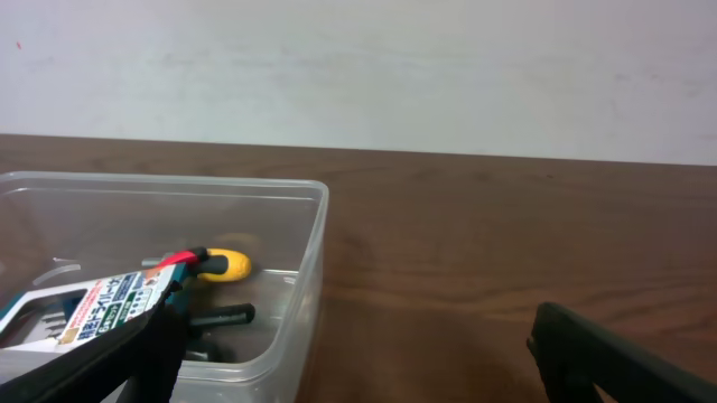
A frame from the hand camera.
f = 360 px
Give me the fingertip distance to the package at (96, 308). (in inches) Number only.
10.1

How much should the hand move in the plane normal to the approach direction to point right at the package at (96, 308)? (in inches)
7.5 left, 4.3 down

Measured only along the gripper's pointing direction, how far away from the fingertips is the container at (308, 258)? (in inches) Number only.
5.1

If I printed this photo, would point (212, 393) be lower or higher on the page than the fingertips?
lower

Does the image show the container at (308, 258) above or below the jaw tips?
above

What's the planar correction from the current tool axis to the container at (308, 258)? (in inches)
1.2 left, 2.5 down

